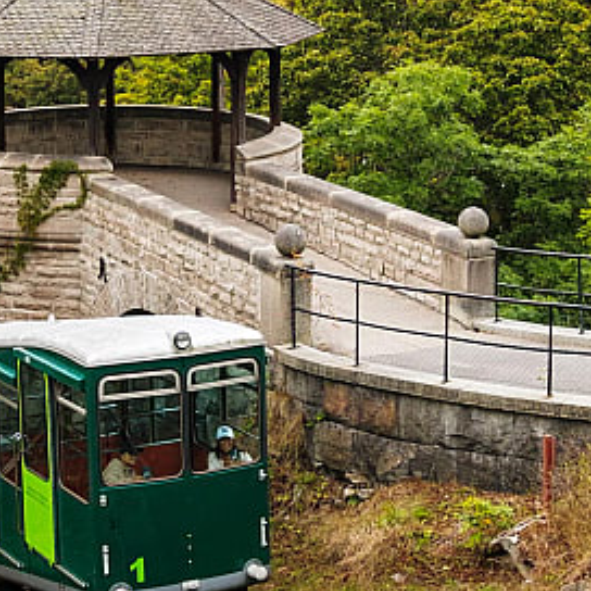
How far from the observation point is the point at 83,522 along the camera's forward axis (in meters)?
14.5

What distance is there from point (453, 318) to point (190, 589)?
4.66 meters

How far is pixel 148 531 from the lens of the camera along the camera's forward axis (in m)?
14.5

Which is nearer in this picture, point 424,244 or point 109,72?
point 424,244

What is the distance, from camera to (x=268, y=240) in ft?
66.4

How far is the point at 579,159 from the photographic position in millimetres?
35324

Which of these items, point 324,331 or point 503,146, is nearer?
point 324,331

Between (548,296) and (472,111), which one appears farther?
(472,111)

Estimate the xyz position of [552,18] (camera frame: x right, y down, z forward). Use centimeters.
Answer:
(654, -703, 4463)

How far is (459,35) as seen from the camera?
44831 mm

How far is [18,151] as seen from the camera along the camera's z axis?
26291mm

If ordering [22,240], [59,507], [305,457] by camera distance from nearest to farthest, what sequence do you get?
[59,507] → [305,457] → [22,240]

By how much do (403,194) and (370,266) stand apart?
535 inches

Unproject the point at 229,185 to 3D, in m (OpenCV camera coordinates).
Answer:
(-0.95, -1.57, 25.22)

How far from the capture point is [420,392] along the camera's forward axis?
1625 centimetres

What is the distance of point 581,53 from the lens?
143 feet

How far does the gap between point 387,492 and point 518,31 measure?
2912 cm

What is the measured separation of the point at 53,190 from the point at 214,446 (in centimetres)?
874

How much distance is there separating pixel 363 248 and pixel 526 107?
22.9m

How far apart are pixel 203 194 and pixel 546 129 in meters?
18.5

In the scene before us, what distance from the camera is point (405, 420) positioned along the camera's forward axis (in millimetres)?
16568

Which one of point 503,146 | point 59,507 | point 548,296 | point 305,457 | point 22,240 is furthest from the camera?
point 503,146

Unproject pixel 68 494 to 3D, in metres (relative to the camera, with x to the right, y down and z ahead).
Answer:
(-1.87, 1.64, 14.61)
